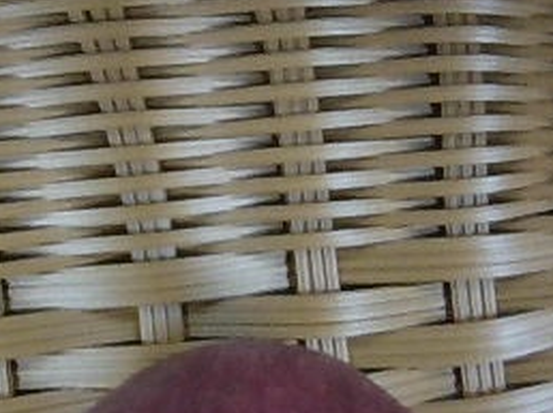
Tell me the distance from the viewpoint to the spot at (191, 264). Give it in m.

0.193

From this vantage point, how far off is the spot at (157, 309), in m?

0.192

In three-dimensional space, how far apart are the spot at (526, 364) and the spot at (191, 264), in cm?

7.2

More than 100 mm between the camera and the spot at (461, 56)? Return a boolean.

true

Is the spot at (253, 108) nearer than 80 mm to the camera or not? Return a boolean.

false

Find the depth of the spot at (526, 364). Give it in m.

0.209

